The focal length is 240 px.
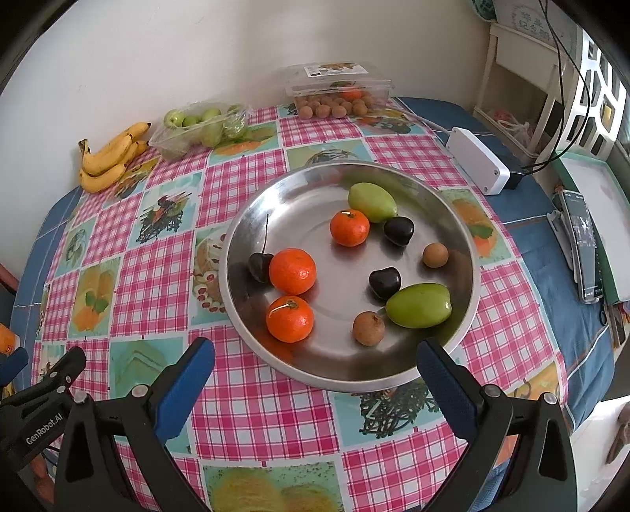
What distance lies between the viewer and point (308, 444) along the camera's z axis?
0.150m

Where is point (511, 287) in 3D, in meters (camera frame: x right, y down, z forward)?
(0.211, 0.018, 0.194)

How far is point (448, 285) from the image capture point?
199 mm

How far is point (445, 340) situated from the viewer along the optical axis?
15.5 centimetres

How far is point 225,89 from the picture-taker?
0.370m

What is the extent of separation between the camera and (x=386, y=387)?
0.465ft

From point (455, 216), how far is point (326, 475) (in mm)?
256

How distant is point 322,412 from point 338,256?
0.141 m

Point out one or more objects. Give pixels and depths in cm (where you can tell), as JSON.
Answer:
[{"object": "phone", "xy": [582, 244]}, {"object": "white box", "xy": [475, 158], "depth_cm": 25.6}, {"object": "round steel plate", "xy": [315, 189], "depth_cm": 26.0}]

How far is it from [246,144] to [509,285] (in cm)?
41.0

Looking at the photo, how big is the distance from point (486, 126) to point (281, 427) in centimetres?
68.7

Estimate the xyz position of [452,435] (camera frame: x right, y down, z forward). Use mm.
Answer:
(113, 134, 137)

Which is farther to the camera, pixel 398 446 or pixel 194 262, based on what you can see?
pixel 194 262

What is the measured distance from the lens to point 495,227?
23.3 centimetres

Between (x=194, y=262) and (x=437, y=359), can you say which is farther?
(x=194, y=262)

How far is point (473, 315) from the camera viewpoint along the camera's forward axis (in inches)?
6.23

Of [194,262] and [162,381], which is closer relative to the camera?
[162,381]

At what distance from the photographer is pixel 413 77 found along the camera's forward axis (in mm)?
382
